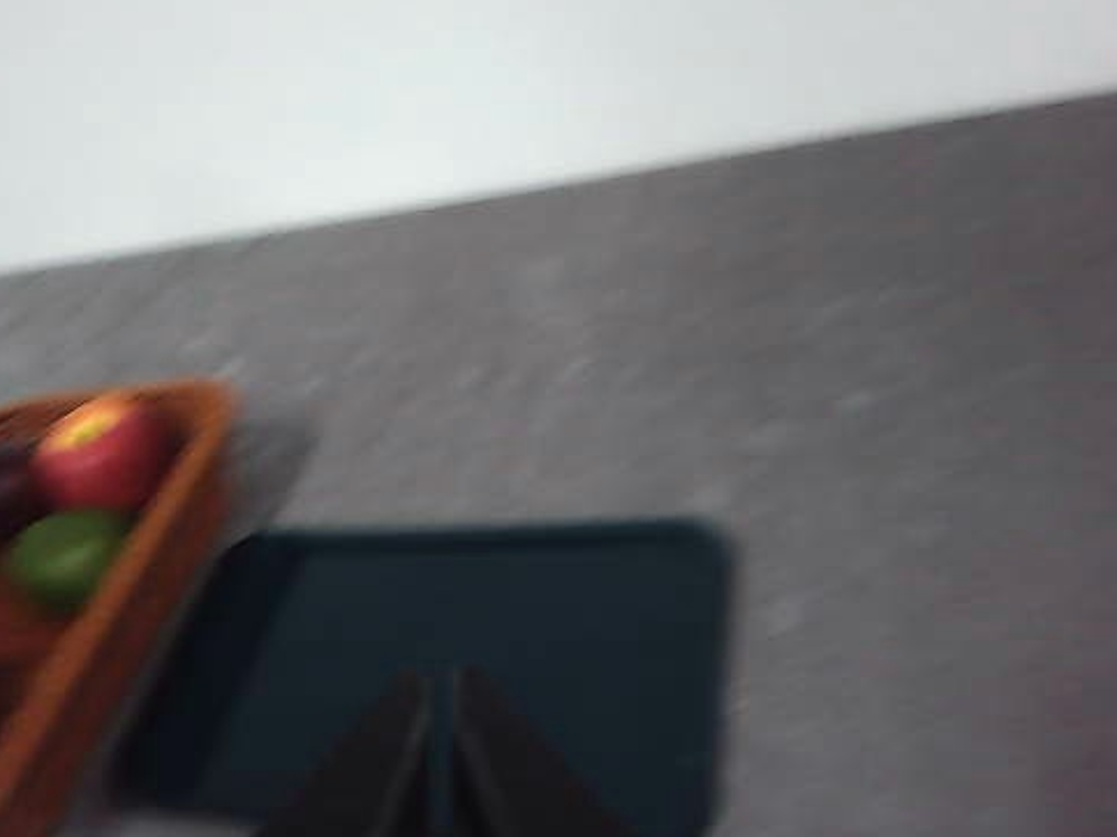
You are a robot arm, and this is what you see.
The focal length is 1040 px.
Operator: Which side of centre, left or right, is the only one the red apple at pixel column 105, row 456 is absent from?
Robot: right
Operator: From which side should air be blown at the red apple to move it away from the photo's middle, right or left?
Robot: right
